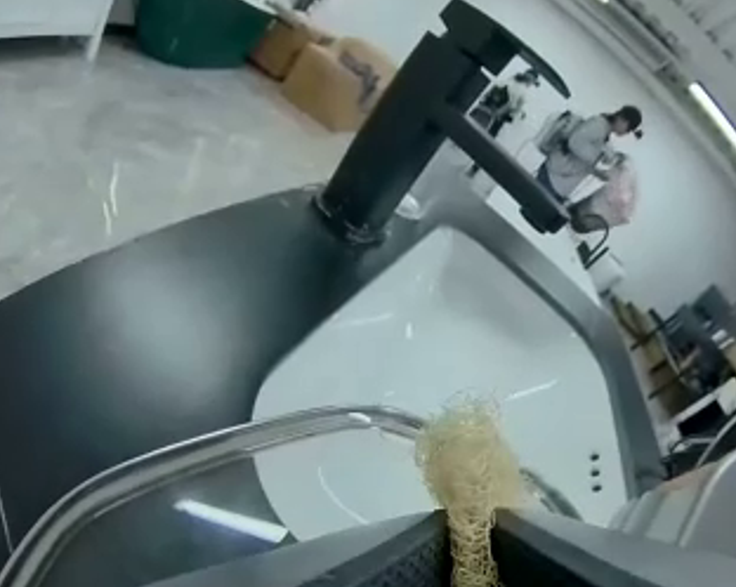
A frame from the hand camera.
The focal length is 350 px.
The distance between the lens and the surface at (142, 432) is 4.8 inches.
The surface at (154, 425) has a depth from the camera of 5.0 inches.
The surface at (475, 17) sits 7.3 inches from the camera.
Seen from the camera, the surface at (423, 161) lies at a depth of 10.0 inches.
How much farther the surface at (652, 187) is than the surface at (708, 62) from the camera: 39.9 inches.
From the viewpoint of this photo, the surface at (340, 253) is 10.5 inches away.
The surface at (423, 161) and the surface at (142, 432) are 9.0 inches apart.
